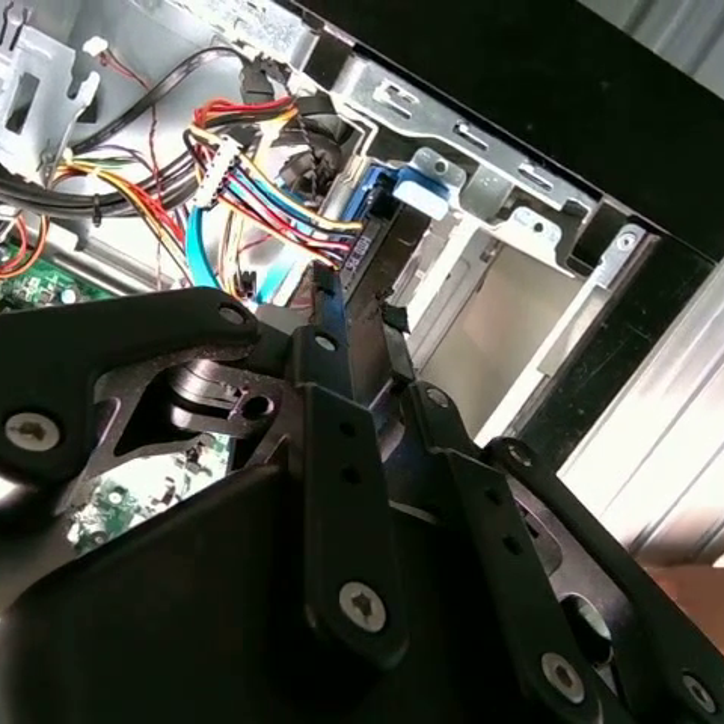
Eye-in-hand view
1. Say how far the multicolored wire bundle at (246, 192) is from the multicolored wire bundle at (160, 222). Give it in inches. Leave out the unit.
4.2
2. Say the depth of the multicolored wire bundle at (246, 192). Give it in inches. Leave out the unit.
6.8
